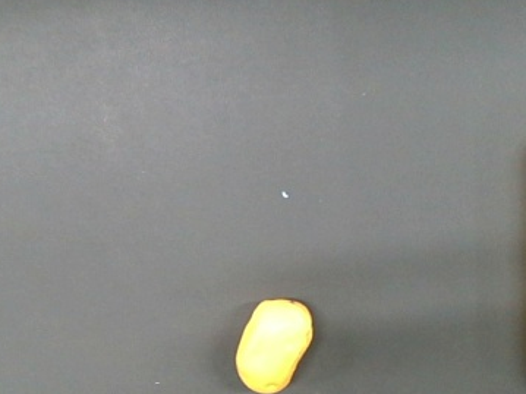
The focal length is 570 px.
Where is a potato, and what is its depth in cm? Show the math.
Pixel: (274, 346)
Edge pixels: (250, 390), (295, 301)
Apparent size = √((295 - 250)² + (390 - 301)²) = 100 px
Physical size ≈ 9.6 cm
Distance = focal length · physical size / apparent size = 570 · 9.6 / 100 = 54.7 cm
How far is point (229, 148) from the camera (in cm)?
53.2
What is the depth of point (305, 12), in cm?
50.7
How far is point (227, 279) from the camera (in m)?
0.555
